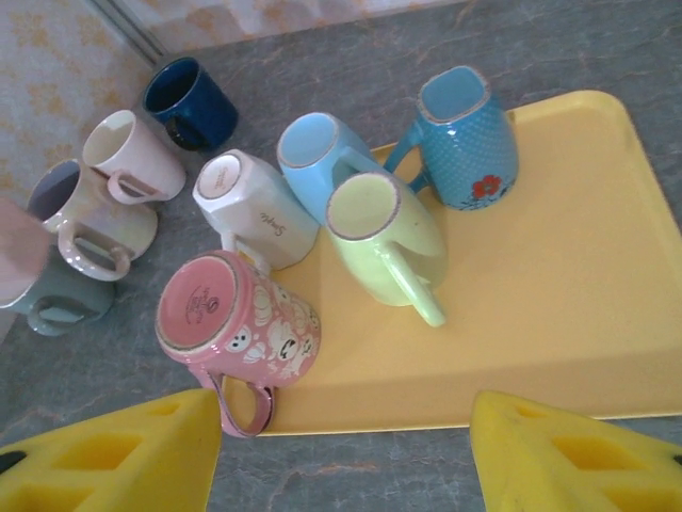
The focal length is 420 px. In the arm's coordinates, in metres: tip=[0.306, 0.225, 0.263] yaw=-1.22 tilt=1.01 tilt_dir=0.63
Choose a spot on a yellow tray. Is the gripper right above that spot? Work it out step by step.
Yellow tray: pixel (559, 293)
Spot straight below the gripper: (489, 454)
Offset right in the picture ≈ 0.069 m
Offset up in the picture ≈ 0.107 m
Picture right, in the arm's axes = (cos(yaw), sin(yaw)) = (cos(-1.22), sin(-1.22)) = (0.344, -0.939)
Picture up, in the arm's axes = (-sin(yaw), cos(yaw)) = (0.939, 0.344)
Move = offset right · picture right + offset up · picture up = 0.069 · (0.344, -0.939) + 0.107 · (0.939, 0.344) = (0.124, -0.028) m
Target = tip + move = (0.306, 0.225) + (0.124, -0.028) = (0.430, 0.197) m
Length of the move = √(0.124² + (-0.028)²) = 0.127 m
Lined up (within 0.02 m)? 0.127 ≥ 0.02, so no
